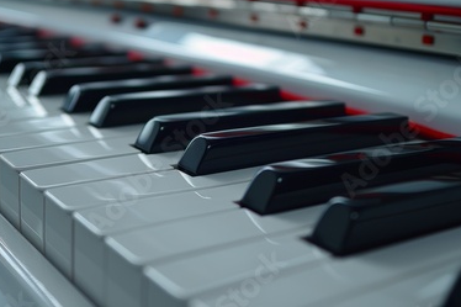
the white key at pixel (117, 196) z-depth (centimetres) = 25.6
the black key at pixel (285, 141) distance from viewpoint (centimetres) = 28.4
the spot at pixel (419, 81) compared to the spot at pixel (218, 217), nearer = spot at pixel (218, 217)
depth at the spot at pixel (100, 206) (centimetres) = 25.0
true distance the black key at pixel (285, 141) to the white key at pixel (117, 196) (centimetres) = 5.4
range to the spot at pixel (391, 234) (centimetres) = 22.9
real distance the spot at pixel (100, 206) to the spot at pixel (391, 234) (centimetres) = 6.9
